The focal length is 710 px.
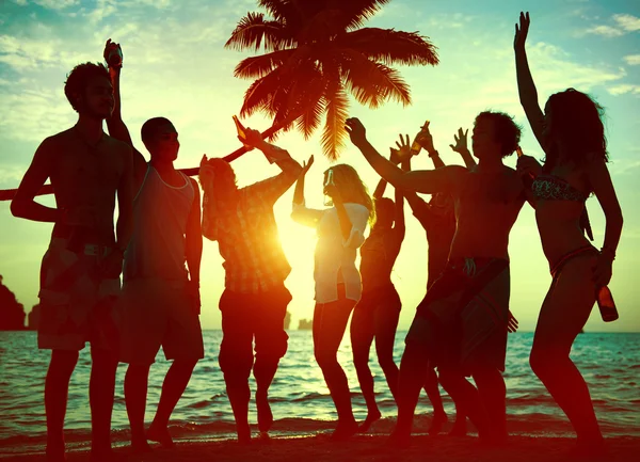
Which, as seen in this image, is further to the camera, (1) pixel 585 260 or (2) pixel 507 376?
(2) pixel 507 376

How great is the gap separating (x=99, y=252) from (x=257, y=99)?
22167 millimetres

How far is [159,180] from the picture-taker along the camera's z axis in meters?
5.38

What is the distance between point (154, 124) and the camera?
5516mm

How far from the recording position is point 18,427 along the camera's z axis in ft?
30.7

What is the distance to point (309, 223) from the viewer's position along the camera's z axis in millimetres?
6676

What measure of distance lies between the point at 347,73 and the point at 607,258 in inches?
848

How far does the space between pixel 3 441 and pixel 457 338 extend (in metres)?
6.24

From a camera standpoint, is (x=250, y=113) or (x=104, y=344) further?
(x=250, y=113)

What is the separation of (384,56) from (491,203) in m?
21.5

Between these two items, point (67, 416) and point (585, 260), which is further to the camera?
point (67, 416)

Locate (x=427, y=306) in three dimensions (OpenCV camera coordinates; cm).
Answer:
(73, 52, 483)

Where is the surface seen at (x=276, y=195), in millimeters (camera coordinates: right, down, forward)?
(-363, -296, 5938)

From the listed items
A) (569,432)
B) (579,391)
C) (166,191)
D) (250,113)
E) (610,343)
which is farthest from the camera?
(610,343)

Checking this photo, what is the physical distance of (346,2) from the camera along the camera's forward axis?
2514cm

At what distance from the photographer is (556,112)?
4.77 metres

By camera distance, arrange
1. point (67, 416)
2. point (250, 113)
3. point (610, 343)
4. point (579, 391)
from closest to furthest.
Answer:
1. point (579, 391)
2. point (67, 416)
3. point (250, 113)
4. point (610, 343)

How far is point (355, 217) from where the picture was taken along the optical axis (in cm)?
648

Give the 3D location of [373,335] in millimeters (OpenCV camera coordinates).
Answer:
(547, 1062, 7172)

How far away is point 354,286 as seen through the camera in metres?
6.35

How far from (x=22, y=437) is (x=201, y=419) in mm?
2553

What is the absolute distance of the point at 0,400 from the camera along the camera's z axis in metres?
12.4

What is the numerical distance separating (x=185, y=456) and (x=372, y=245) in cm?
301
